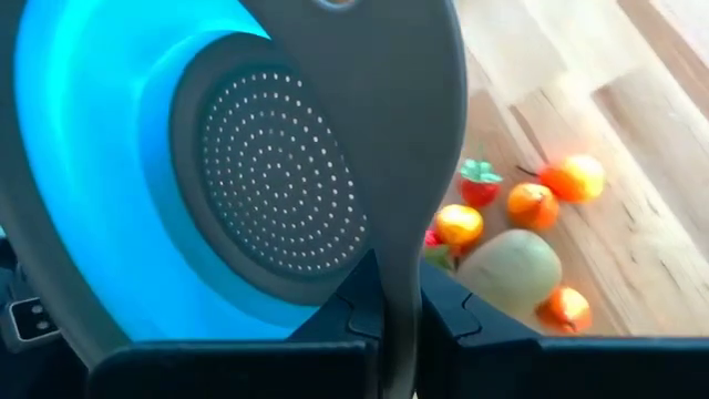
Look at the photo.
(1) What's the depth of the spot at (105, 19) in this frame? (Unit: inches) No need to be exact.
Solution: 5
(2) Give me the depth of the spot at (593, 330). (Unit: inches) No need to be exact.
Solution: 9
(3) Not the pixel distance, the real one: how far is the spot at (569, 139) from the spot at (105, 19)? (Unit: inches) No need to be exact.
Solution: 10
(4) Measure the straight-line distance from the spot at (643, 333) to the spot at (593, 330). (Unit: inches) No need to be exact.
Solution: 1
